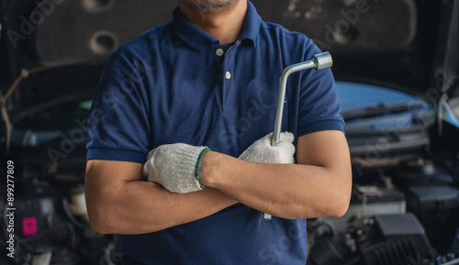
1. What's the grasp width for the white knit glove near column 175, row 167?
(a) 0.04m (b) 0.10m (c) 0.07m
(b) 0.10m
2. Next, the distance between the short sleeve near column 119, row 115 and the chrome wrench near column 281, row 95.
(a) 0.32m (b) 0.21m
(a) 0.32m
3. Measure the chrome wrench near column 281, row 95 for me, longest side.
(a) 0.32m (b) 0.45m
(a) 0.32m
4. what is distance of the short sleeve near column 119, row 115 to the camera
(a) 2.36m (b) 0.68m (c) 0.37m (d) 1.27m
(d) 1.27m
